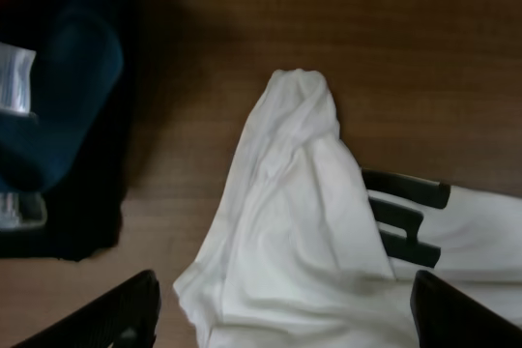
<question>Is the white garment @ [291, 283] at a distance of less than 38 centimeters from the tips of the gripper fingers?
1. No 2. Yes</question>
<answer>2.</answer>
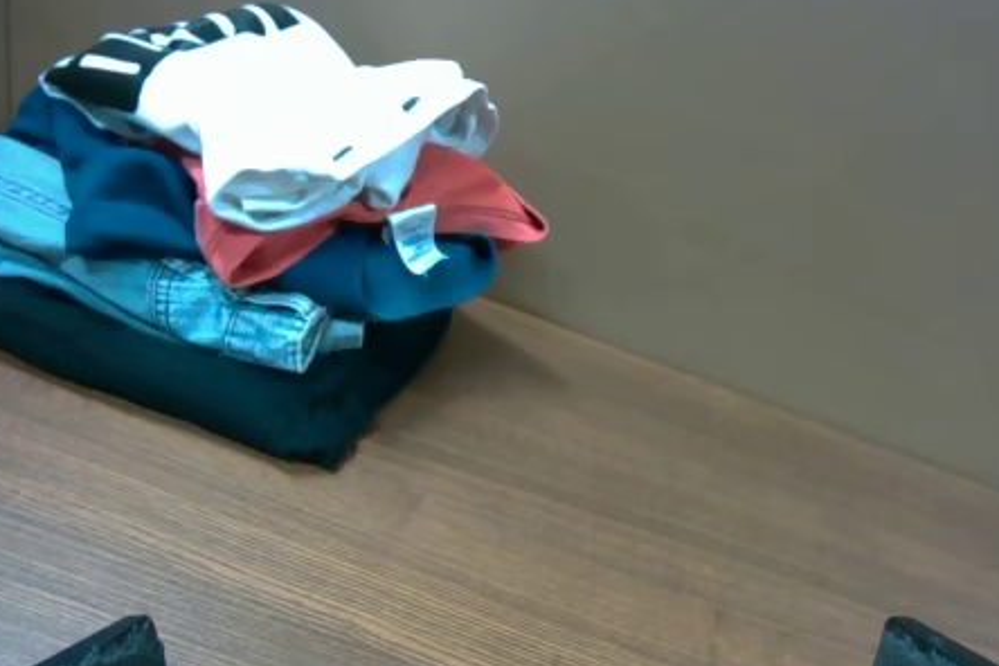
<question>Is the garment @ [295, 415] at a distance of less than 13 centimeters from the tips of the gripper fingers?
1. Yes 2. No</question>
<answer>2.</answer>
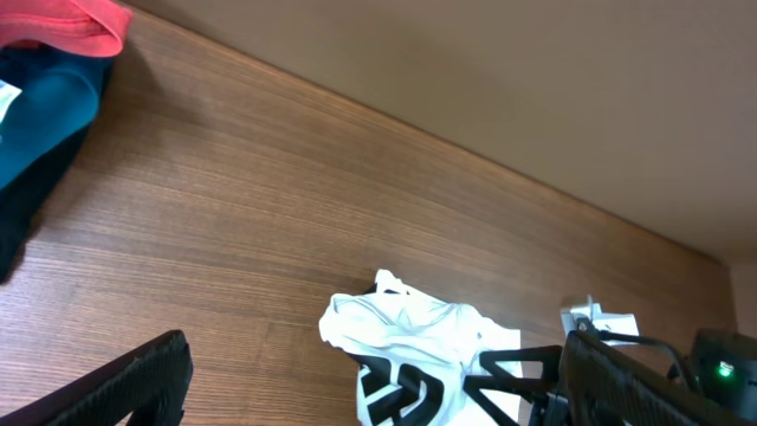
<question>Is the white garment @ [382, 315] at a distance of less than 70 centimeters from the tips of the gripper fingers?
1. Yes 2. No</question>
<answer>1.</answer>
